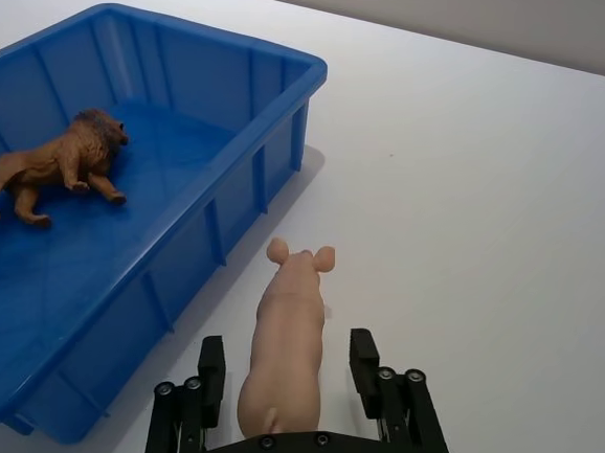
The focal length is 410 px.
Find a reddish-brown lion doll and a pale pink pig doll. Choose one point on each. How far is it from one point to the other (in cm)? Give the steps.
Reddish-brown lion doll: pixel (46, 175), depth ~ 24.6 cm
Pale pink pig doll: pixel (288, 335), depth ~ 15.3 cm
Gap across the image ~ 16.1 cm
Depth gap = 24.6 - 15.3 = 9.3 cm
Total distance = sqrt(gap across the image**2 + depth gap**2) = sqrt(16.1**2 + 9.3**2) = 18.6 cm
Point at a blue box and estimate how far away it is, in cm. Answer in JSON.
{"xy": [255, 54], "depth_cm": 26.1}
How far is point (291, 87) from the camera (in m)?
0.23
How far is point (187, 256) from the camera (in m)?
0.19
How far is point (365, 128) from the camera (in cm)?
33.2
